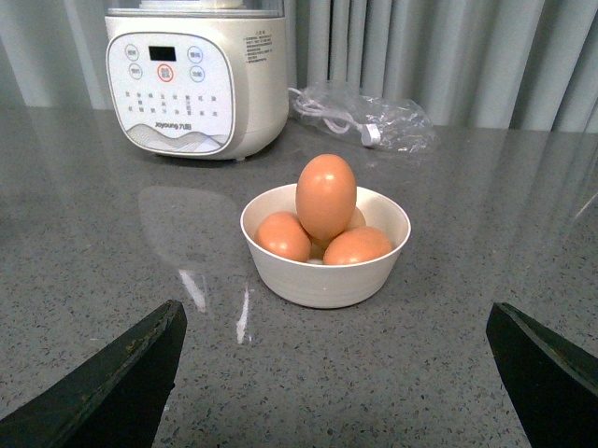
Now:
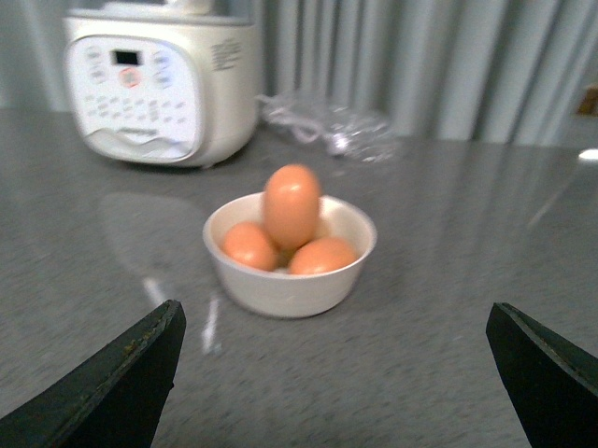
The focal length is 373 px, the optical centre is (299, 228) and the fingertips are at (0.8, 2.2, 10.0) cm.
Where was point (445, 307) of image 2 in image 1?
[485, 299]
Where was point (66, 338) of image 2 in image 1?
[111, 323]
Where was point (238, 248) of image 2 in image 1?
[272, 238]
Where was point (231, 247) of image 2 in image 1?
[265, 238]
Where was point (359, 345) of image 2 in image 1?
[395, 337]
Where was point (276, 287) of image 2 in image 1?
[310, 277]
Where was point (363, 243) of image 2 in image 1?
[399, 233]
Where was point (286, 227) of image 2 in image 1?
[320, 217]
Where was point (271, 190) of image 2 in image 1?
[304, 180]
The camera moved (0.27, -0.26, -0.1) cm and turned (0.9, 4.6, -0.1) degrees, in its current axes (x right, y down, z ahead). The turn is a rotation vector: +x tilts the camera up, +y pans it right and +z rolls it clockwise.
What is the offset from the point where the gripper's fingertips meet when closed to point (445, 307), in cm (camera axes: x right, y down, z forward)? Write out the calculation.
Same point in image 1: (485, 299)
Lens distortion: small
With the camera's turn undone = (485, 299) rotated by (-0.9, -4.6, 0.1) degrees = (449, 303)
Disparity in x = 449 − 445 = 4 px, too small to triangulate
Depth ≈ 27.1 cm
Right of the camera = (x − centre x) × depth / focal length = (445 − 299) × 27.1 / 373 = 10.6 cm
Down from the camera = (y − centre y) × depth / focal length = (307 − 228) × 27.1 / 373 = 5.7 cm
From the fingertips = (right, down, depth) − fingertips = (10.6, 5.7, 27.1) − (0.8, 2.2, 10.0) = (9.8, 3.5, 17.1) cm
Between the fingers? no
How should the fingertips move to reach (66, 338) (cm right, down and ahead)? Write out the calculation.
Same point in image 1: (111, 323)
Lens distortion: small
With the camera's turn undone = (111, 323) rotated by (-0.9, -4.6, 0.1) degrees = (71, 333)
Disparity in x = 71 − 66 = 5 px, too small to triangulate
Depth ≈ 22.7 cm
Right of the camera ≈ -14.4 cm
Down from the camera ≈ 6.8 cm
From the fingertips = (right, down, depth) − fingertips = (-14.4, 6.8, 22.7) − (0.8, 2.2, 10.0) = (-15.2, 4.6, 12.7) cm
Between the fingers? no
